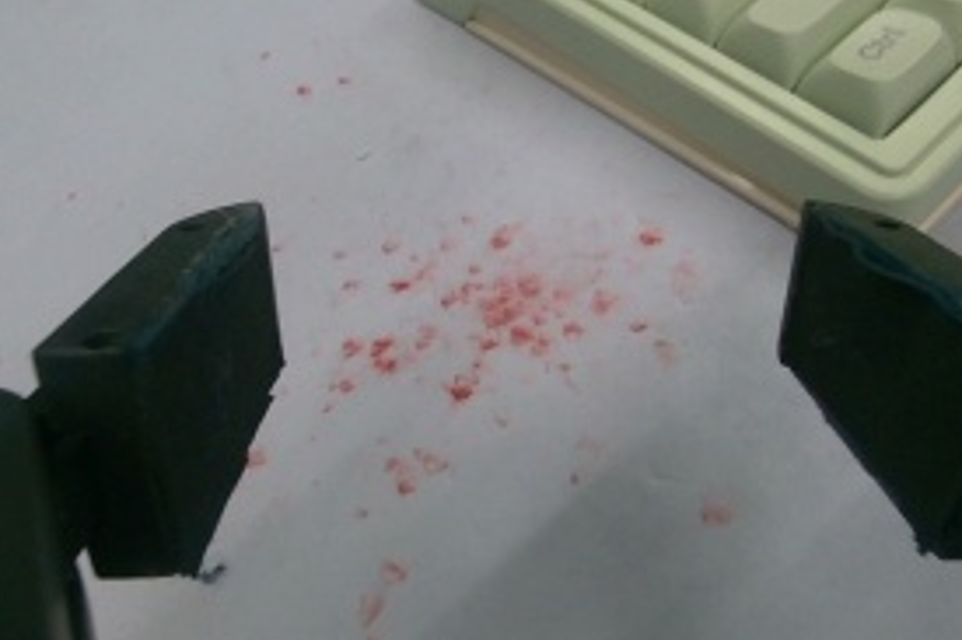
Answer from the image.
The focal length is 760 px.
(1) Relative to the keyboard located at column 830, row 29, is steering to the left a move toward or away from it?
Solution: away from
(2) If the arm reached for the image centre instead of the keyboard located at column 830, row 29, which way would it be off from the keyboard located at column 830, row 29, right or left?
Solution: left
